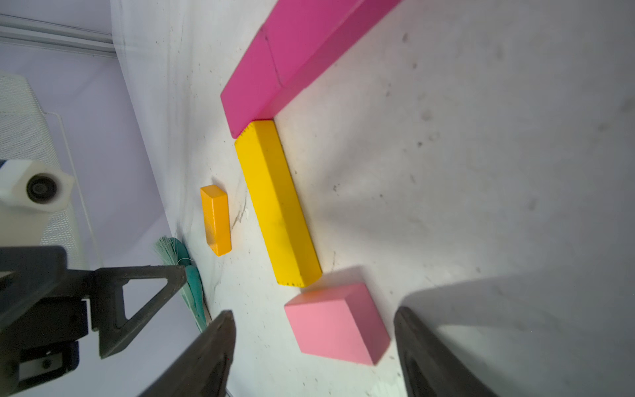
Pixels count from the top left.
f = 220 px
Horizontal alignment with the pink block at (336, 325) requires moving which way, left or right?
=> Right.
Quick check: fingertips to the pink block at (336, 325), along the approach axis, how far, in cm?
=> Roughly 0.9 cm.
